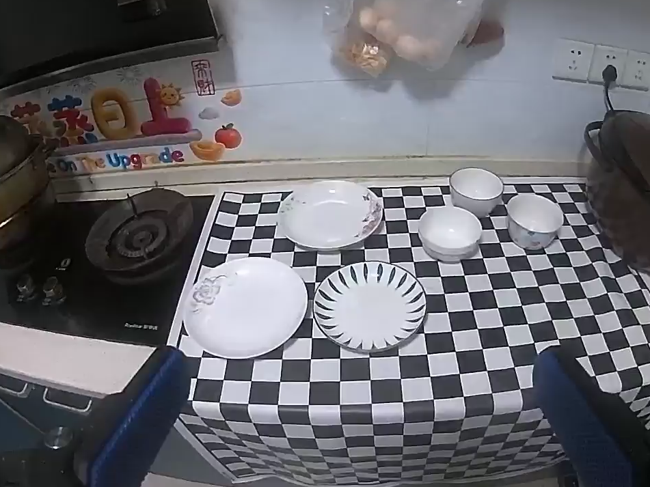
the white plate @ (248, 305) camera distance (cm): 67.6
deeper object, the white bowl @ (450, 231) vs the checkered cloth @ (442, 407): white bowl
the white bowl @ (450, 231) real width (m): 0.111
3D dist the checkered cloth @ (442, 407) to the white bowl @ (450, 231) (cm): 32.0
